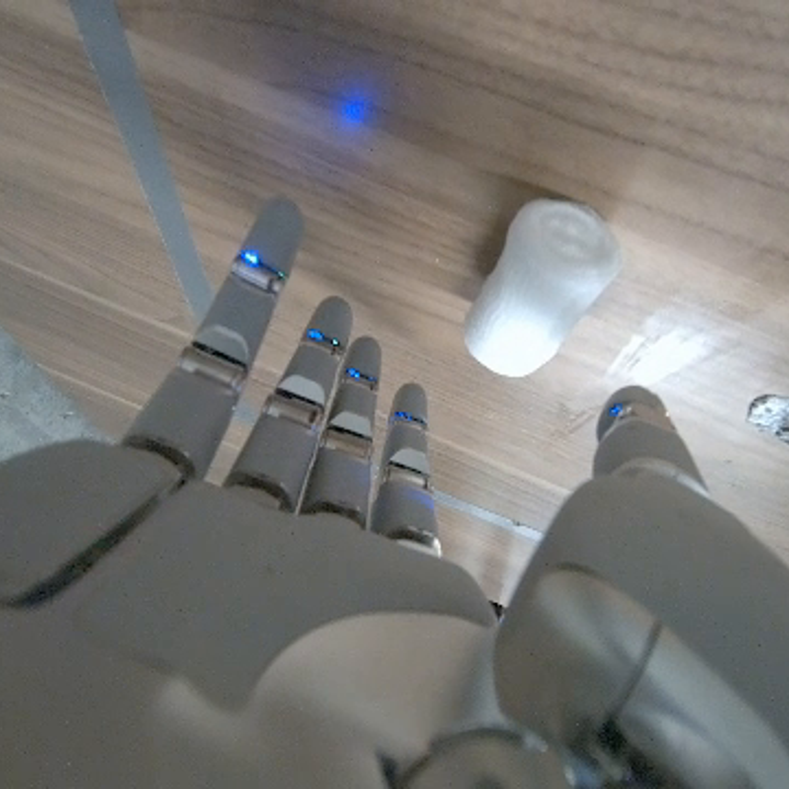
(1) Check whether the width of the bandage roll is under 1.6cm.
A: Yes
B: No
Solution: B
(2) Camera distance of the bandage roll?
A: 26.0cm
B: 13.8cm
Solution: B
